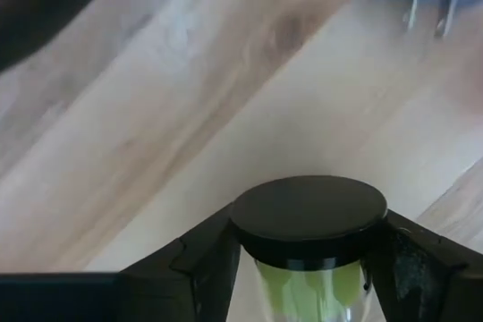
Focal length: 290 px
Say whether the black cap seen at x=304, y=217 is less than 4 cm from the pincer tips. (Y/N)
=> Y
